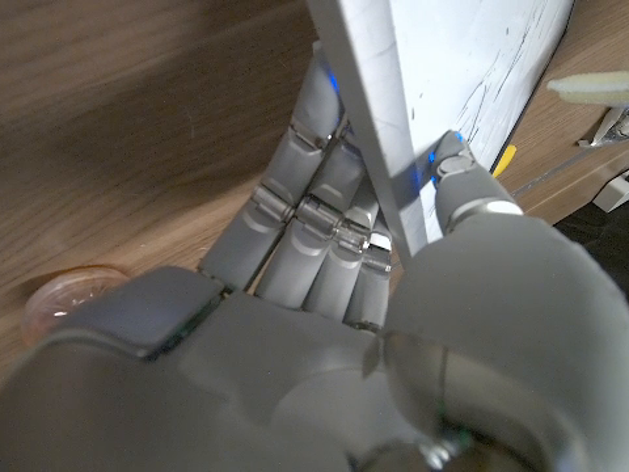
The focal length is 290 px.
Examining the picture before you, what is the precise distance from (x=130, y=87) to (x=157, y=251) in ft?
0.406

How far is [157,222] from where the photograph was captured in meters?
0.238

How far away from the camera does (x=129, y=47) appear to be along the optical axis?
0.162 m

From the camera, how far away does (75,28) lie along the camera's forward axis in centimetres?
15.0

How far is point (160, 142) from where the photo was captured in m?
0.199

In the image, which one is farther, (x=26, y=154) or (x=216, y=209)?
(x=216, y=209)

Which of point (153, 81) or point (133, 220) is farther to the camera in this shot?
point (133, 220)

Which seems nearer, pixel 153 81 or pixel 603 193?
pixel 153 81

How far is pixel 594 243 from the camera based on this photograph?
2.165ft

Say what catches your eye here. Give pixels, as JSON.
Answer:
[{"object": "whiteboard", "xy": [465, 72]}]

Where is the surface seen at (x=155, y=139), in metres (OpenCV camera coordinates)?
(-0.100, -0.056, 0.196)

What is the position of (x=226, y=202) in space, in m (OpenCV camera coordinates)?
(-0.072, -0.025, 0.251)

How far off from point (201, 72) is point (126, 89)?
0.133 feet

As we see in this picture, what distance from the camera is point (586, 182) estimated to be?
608mm

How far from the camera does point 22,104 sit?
0.162 meters

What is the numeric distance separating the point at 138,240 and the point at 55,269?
0.183 ft

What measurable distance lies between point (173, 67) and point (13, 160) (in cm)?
9.9

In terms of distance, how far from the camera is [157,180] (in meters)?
0.215
